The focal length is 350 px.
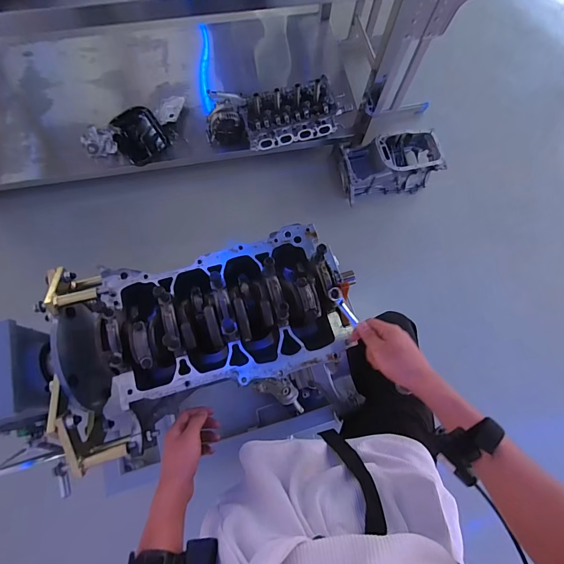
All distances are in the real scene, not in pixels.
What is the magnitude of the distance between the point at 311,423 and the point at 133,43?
179.7 centimetres

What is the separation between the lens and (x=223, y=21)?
1716 mm

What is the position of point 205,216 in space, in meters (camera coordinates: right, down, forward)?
(-0.422, -0.360, 1.933)

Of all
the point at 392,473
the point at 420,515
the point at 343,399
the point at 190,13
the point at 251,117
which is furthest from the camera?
the point at 190,13

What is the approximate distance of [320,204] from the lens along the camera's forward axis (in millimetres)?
1914

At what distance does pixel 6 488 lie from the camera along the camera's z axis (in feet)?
3.966

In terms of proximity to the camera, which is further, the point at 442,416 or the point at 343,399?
the point at 343,399

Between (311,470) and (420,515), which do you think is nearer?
(420,515)

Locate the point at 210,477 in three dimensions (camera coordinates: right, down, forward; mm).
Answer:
(-220, 603, 1084)

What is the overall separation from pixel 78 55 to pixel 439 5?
1518mm

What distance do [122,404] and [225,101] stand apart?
122.9cm

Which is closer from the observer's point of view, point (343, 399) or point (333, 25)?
point (343, 399)

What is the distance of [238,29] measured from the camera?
171.5 cm

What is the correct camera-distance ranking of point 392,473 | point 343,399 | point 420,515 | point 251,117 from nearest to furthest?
point 420,515, point 392,473, point 343,399, point 251,117

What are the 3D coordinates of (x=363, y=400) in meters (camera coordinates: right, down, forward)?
(0.148, 0.216, 0.641)

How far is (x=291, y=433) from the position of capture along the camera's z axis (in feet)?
3.750

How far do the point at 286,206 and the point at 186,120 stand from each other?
26.55 inches

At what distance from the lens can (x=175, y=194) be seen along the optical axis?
6.002 feet

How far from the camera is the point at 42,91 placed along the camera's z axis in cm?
151.1

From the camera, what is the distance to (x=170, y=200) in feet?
6.018

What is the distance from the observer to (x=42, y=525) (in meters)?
1.232

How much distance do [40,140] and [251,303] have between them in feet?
4.563

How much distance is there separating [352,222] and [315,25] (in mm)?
995
